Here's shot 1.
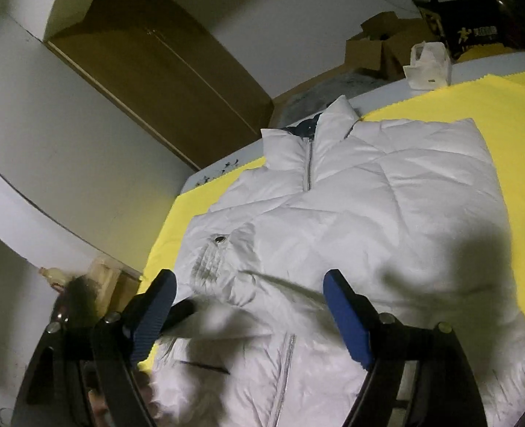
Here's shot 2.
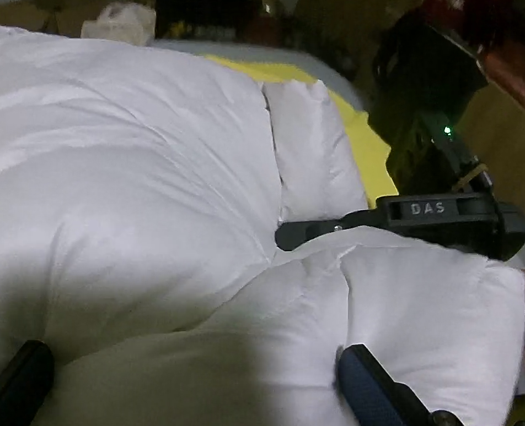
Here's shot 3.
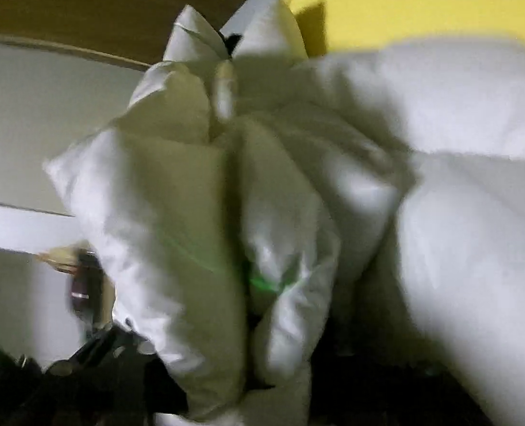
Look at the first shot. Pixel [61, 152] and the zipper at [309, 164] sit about 72.3 cm from each other.
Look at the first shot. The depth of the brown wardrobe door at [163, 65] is 87.2 cm.
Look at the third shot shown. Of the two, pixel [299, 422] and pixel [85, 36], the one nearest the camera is pixel [299, 422].
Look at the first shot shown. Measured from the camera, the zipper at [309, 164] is 38.4 cm away.
